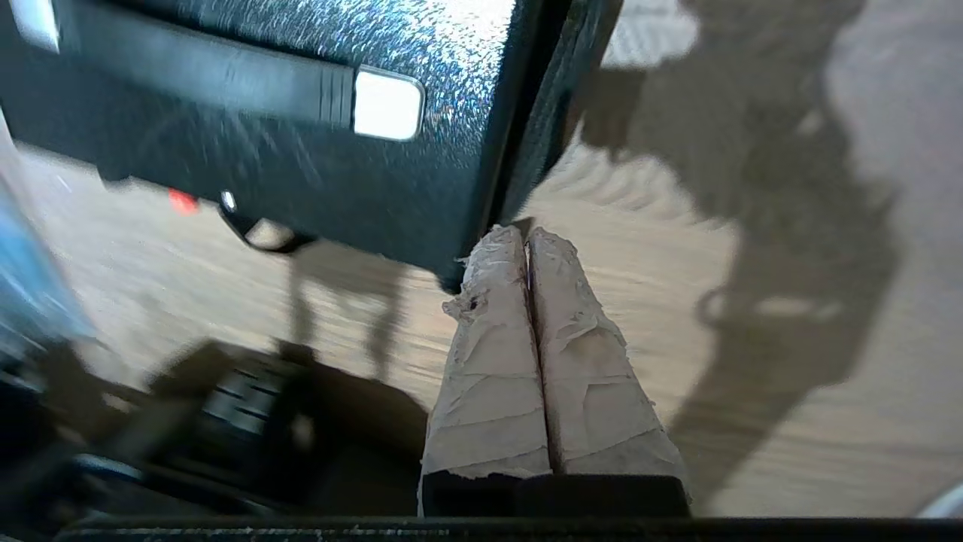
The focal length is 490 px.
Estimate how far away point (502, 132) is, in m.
0.218
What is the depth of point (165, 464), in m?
0.434
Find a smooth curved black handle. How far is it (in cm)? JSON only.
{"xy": [219, 72], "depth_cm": 22.1}
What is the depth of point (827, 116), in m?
0.332
